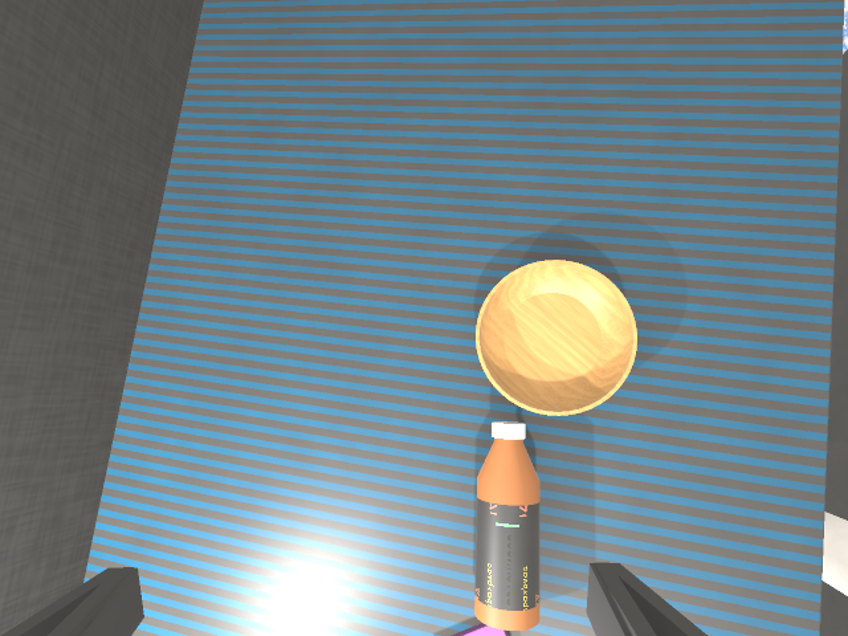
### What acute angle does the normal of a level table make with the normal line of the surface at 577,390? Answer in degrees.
35

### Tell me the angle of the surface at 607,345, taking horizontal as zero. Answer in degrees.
32

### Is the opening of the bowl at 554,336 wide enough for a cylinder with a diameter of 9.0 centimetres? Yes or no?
Yes.

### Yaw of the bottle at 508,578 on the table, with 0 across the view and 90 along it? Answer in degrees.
88

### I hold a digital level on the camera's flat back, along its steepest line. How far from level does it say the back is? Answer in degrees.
13

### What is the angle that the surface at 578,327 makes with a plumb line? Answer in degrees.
90

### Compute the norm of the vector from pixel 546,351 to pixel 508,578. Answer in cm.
19.8

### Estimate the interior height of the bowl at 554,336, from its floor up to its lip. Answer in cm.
2.8

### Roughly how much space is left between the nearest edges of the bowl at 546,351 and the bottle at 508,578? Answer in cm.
1.3

